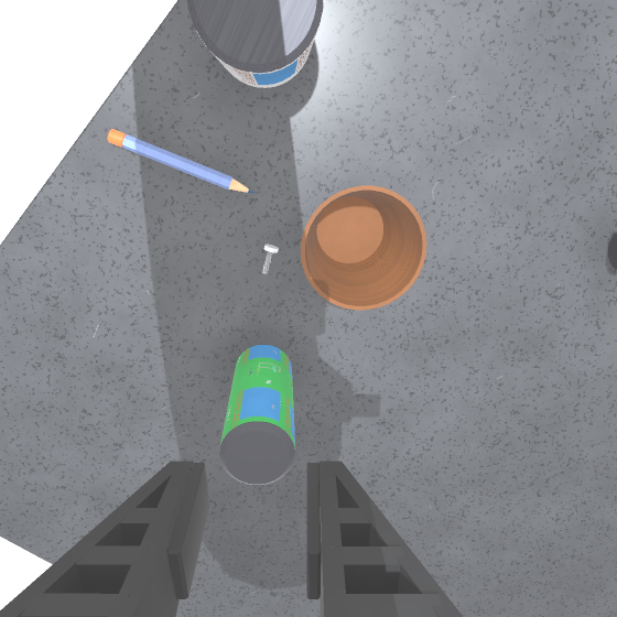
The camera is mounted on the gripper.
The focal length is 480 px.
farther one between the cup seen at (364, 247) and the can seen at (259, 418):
the cup
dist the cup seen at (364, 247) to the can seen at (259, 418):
17.5cm
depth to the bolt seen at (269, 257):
40.9cm
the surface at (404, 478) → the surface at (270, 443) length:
24.2cm
